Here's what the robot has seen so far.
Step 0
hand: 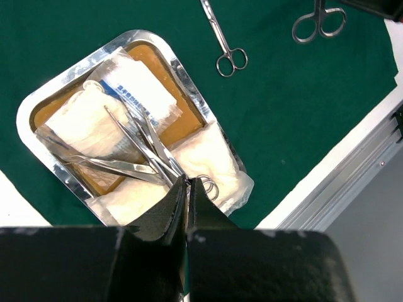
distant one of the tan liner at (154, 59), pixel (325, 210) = pixel (325, 210)
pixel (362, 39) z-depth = 418 mm
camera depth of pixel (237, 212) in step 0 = 373 mm
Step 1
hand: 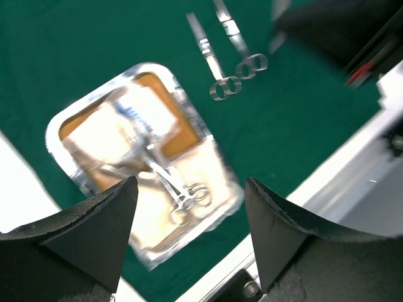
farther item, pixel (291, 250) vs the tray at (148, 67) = the tray at (148, 67)
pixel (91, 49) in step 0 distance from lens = 270 mm
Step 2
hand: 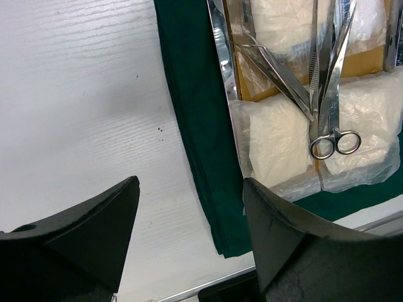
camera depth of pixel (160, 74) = 214 mm
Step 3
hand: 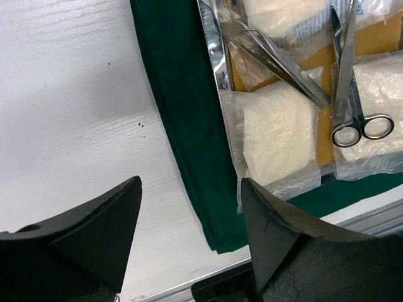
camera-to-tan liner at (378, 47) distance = 211 mm
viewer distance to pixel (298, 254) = 65 mm
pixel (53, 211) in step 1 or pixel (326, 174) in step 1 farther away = pixel (326, 174) in step 1
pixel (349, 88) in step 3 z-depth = 212 mm
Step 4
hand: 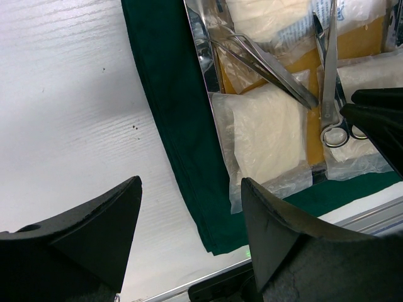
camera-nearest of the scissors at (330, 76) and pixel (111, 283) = pixel (111, 283)
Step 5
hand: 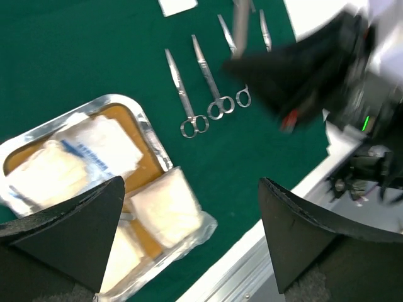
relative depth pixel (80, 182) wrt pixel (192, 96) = -90 mm
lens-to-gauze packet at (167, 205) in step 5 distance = 352 mm
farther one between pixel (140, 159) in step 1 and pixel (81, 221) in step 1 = pixel (140, 159) in step 1
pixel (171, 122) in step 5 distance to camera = 379 mm
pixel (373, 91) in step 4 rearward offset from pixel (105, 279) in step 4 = 101 mm
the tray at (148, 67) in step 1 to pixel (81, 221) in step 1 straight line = 303 mm
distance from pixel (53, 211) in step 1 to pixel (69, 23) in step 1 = 251 mm
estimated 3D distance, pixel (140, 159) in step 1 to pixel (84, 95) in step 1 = 113 mm
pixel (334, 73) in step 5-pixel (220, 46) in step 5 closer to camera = pixel (334, 73) in step 5
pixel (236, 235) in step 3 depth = 285 mm
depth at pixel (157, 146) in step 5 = 357 mm
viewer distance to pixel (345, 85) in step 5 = 200 mm
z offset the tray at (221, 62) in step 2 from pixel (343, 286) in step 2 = 151 mm
